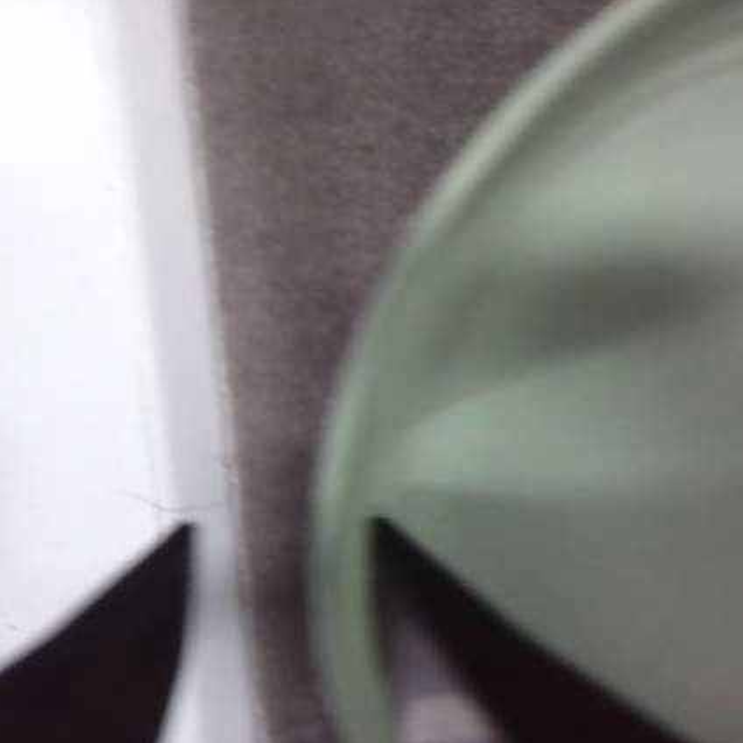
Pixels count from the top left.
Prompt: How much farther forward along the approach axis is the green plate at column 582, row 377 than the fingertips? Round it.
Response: About 6 cm

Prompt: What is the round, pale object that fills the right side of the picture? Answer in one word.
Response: Plate

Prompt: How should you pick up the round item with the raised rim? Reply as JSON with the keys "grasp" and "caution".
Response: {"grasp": "pinch the rim with one finger on each side", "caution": "keep it level while lifting and avoid squeezing too hard"}

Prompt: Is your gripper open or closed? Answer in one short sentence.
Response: The gripper is open.

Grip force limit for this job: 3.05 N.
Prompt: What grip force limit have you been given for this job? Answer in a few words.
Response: 3.05 N

